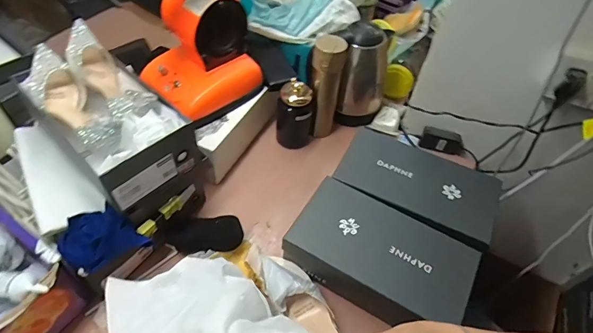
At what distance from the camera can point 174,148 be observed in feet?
1.91

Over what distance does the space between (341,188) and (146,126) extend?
351mm

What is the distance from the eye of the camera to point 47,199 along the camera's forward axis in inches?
24.99

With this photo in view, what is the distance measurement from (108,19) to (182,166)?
0.85 metres

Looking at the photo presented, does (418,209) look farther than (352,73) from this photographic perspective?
No

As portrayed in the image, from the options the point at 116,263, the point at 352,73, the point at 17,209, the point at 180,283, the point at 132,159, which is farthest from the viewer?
the point at 352,73

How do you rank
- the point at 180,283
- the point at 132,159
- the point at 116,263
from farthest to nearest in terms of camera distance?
the point at 116,263 → the point at 132,159 → the point at 180,283

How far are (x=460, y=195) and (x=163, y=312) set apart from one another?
1.780 ft

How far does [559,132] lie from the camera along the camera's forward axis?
0.70m

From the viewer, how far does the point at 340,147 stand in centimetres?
92.0

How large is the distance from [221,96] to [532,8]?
0.57m

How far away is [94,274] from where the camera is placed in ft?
1.93

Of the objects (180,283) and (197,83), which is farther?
(197,83)

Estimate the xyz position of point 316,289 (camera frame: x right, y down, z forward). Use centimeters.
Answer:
(3.3, 20.6, 63.2)

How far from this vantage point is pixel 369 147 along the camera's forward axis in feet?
2.46

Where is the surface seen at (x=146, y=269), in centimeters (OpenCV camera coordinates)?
(-26.9, 18.4, 68.1)

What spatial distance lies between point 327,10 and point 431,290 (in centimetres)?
63.9

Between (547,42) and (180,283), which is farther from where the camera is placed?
(547,42)

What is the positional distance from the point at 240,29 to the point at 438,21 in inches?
21.17

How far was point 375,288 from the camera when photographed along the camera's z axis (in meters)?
0.59

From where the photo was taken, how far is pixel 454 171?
730 millimetres

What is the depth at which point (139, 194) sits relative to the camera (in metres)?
0.57

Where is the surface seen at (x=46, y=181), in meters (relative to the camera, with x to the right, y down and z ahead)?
(-0.429, 0.026, 0.650)
